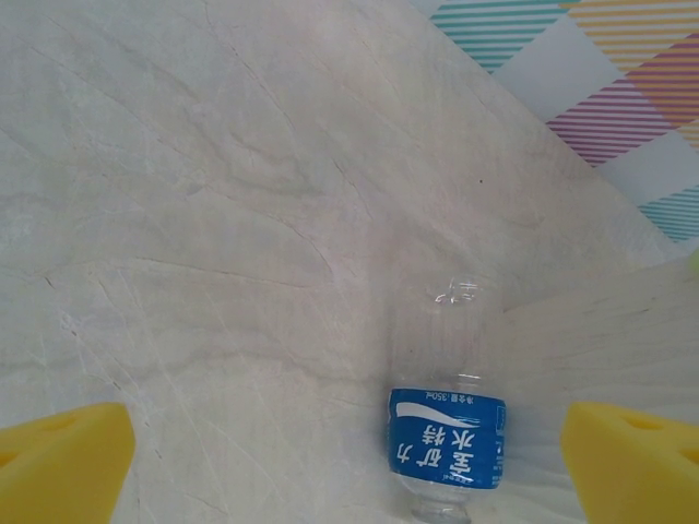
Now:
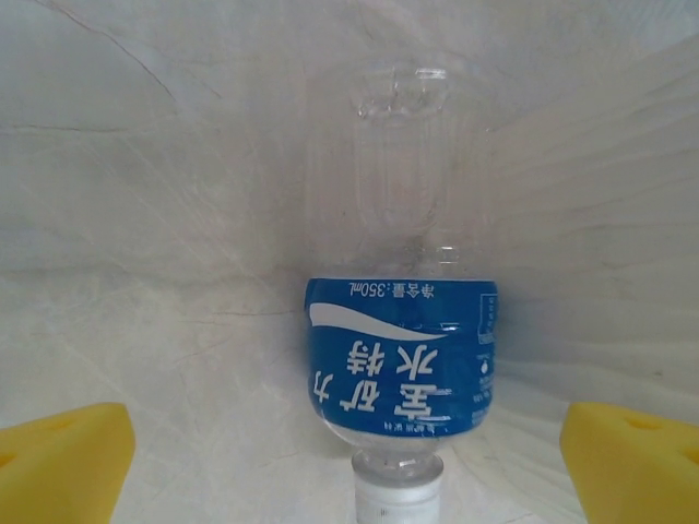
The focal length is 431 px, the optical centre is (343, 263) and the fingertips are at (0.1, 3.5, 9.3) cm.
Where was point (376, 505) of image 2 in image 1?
out of view
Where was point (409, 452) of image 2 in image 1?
[450, 502]
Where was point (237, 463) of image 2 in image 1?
[331, 500]
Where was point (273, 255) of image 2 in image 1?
[369, 370]
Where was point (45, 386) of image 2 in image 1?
[246, 419]
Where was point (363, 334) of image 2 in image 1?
[433, 421]
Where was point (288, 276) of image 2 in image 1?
[375, 384]
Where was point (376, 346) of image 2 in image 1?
[440, 428]
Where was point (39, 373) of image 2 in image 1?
[245, 410]
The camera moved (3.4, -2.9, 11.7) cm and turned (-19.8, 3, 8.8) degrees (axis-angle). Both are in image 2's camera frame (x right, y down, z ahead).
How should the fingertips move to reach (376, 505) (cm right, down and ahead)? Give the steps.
In image 1: out of view, so can't triangulate
Depth by eye ≈ 14.4 cm
Right of the camera = (x − centre x) × depth / focal length = (376 − 343) × 14.4 / 431 = 1.1 cm
Down from the camera = (y − centre y) × depth / focal length = (505 − 263) × 14.4 / 431 = 8.1 cm
From the fingertips = (right, down, depth) − fingertips = (1.1, 8.1, 14.4) − (0.1, 3.5, 9.3) = (1.0, 4.6, 5.1) cm
Would closing now pinch that exact spot? no
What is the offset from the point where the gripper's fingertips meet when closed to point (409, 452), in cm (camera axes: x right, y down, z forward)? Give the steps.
In image 1: (450, 502)
Lens distortion: small
Corrected for the turn = (450, 502) rotated by (19.8, -3, -8.8) degrees = (436, 317)
Disparity in y = 317 − 452 = -135 px
Pixels from centre = 317 − 263 = 54 px
Depth = (focal length × move down − pixels from centre × move ahead) / disparity = (431 × (-2.9) − 54 × 11.7) / (-135) = (-1249.9 − 631.8) / (-135) = -1881.7 / (-135) = 13.9 cm
Right of the camera = (x − centre x) × depth / focal length = (409 − 343) × 13.9 / 431 = 2.1 cm
Down from the camera = (y − centre y) × depth / focal length = (452 − 263) × 13.9 / 431 = 6.1 cm
From the fingertips = (right, down, depth) − fingertips = (2.1, 6.1, 13.9) − (0.1, 3.5, 9.3) = (2.0, 2.6, 4.6) cm
Would closing now pinch that exact spot? no
